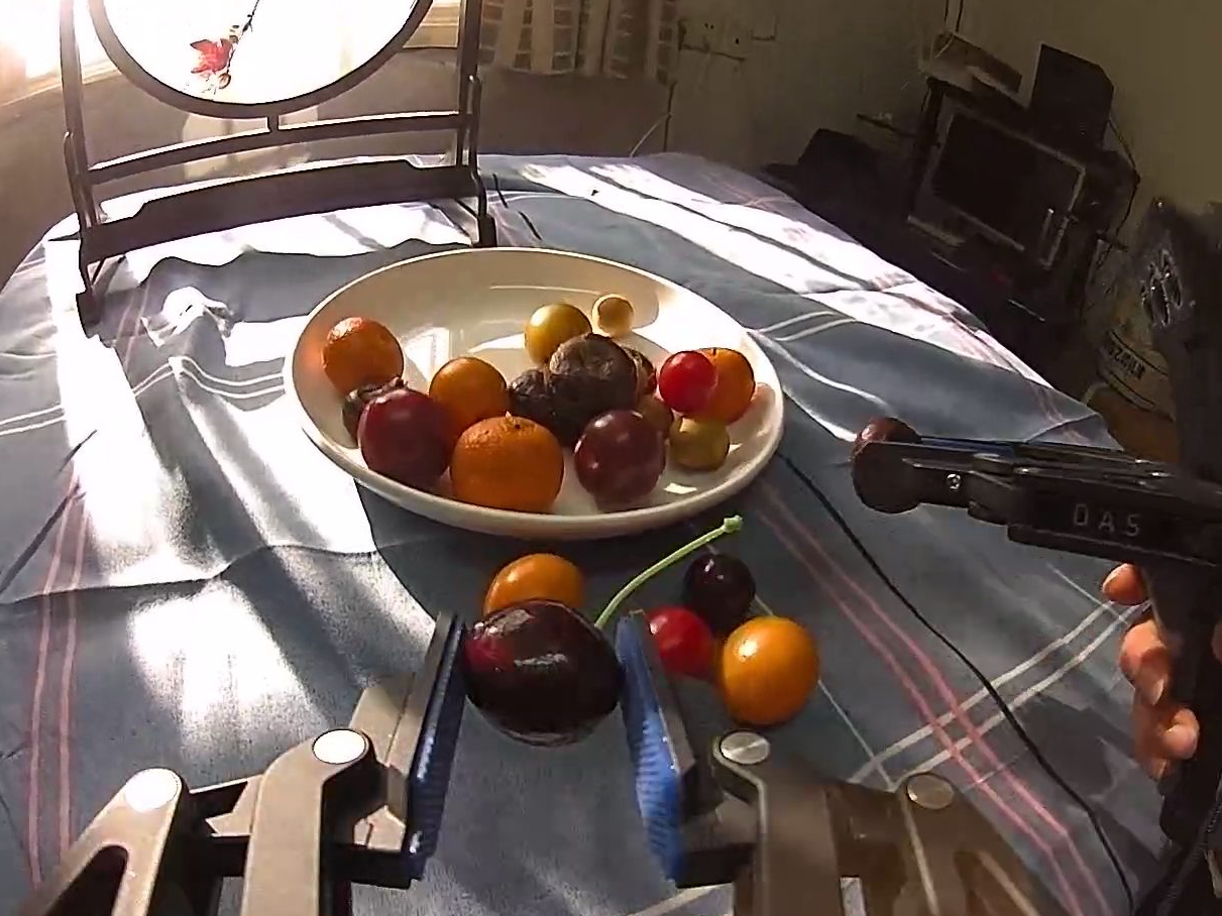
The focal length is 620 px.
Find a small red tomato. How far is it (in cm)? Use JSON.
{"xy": [688, 378], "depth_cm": 28.5}
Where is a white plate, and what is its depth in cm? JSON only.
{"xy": [470, 301], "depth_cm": 38.8}
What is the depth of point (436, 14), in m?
0.925
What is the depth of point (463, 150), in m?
0.504
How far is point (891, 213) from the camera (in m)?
1.104
